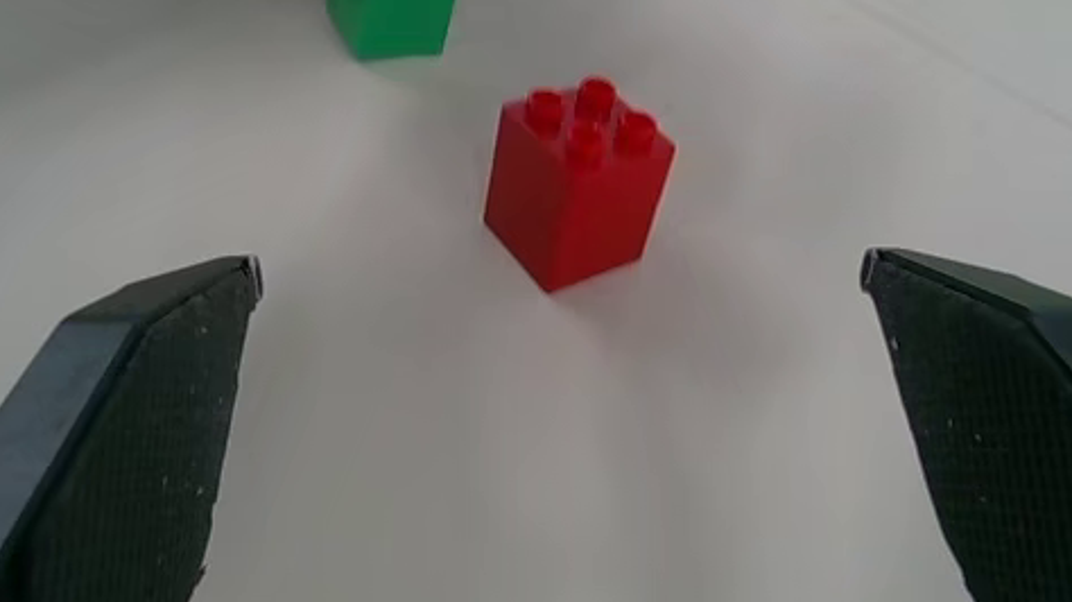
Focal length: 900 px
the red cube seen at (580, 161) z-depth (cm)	22
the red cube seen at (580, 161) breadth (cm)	4
